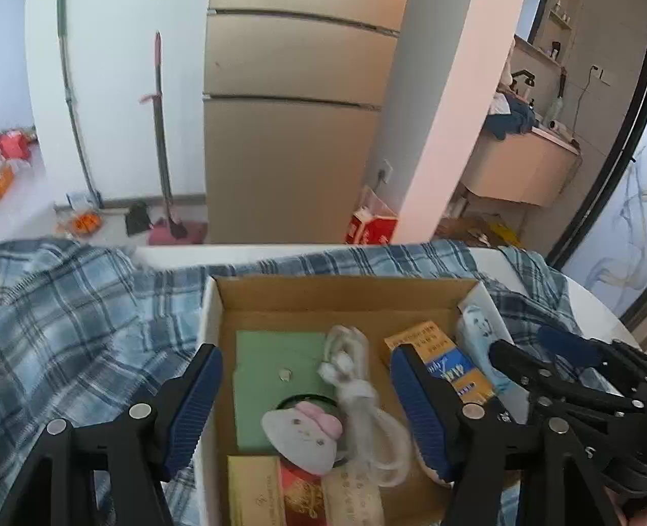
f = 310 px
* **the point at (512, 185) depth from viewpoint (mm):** 1296
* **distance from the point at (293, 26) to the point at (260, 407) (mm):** 828
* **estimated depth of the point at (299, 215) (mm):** 1090
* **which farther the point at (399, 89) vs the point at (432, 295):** point at (399, 89)
